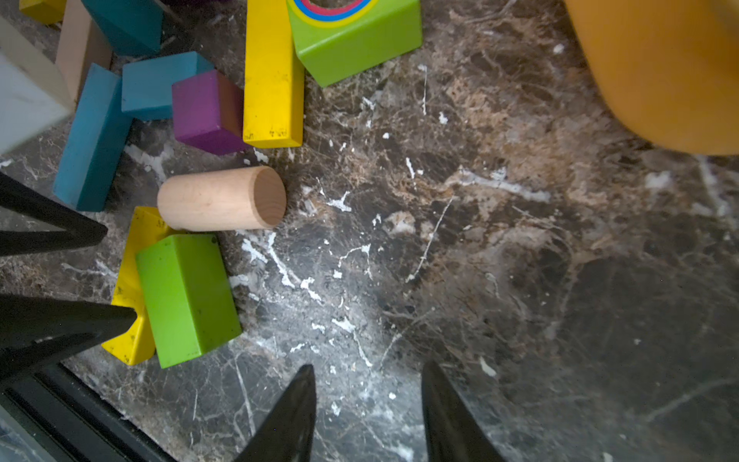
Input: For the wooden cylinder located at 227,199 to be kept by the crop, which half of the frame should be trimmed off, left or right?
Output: right
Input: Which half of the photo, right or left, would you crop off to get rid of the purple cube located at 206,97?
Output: left
